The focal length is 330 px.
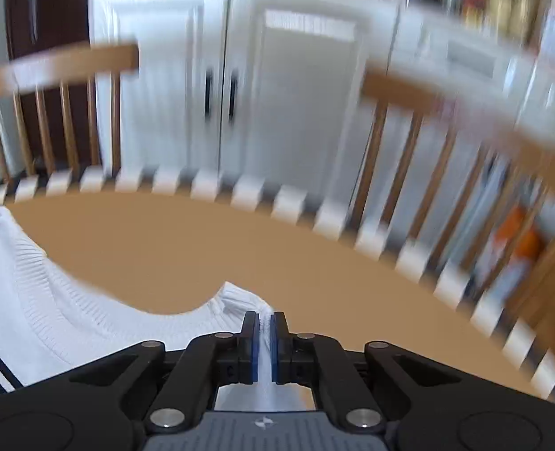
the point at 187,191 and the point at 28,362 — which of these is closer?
the point at 28,362

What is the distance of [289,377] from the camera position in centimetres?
9.3

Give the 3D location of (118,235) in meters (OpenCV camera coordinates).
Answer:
(-0.139, 0.007, 0.268)

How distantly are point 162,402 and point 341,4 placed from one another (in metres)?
0.859

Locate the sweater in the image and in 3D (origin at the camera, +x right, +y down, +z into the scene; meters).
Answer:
(32, 308), at (-0.171, 0.055, 0.180)

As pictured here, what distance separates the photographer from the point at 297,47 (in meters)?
0.754

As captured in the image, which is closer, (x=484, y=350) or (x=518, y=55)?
(x=484, y=350)

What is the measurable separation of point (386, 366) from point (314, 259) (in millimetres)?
200

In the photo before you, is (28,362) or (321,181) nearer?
(28,362)

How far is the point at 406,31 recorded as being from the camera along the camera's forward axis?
0.683 metres

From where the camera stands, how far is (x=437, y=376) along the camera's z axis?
72 mm

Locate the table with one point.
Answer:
[322,264]

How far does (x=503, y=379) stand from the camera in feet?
0.646

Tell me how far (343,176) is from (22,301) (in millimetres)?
891

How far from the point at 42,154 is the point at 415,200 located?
180.4 cm

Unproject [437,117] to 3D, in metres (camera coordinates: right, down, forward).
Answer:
(0.224, -0.155, 0.413)

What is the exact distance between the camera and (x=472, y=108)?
38.1 centimetres

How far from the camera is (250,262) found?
263mm

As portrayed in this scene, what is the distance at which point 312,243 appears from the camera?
29.0 cm
